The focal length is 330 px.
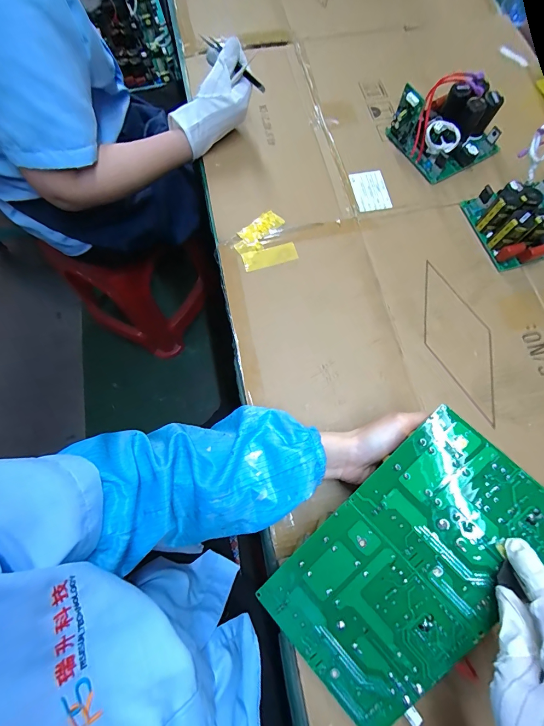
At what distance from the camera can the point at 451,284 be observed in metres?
0.447

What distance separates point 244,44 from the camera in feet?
1.908

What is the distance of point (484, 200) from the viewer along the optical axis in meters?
0.468

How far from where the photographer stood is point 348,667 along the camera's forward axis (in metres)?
0.272

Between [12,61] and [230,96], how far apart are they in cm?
25.3

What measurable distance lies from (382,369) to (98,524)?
0.333 m

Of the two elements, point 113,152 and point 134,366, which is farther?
point 134,366

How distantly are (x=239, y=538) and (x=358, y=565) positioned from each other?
0.340 meters

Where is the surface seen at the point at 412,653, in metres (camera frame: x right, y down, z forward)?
(0.113, 0.233, 0.262)

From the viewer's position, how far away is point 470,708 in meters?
0.303

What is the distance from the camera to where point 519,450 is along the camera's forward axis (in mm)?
380

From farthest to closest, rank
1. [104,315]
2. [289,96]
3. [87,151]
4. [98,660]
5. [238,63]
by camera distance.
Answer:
[104,315] → [289,96] → [238,63] → [87,151] → [98,660]

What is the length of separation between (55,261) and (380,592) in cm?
162.7

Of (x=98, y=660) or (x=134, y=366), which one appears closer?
(x=98, y=660)

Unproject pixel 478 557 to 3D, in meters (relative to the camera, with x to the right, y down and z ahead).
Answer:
(0.168, 0.158, 0.265)

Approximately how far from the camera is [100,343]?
1103 mm

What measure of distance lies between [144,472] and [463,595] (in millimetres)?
295

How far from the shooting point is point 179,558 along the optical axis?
0.421m

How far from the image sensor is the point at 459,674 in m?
0.317

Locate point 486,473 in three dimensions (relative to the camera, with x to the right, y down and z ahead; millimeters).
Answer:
(180, 92, 274)

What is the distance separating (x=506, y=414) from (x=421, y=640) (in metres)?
0.263

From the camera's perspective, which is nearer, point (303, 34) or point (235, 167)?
point (235, 167)

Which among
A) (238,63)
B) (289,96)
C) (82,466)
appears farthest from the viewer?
(289,96)
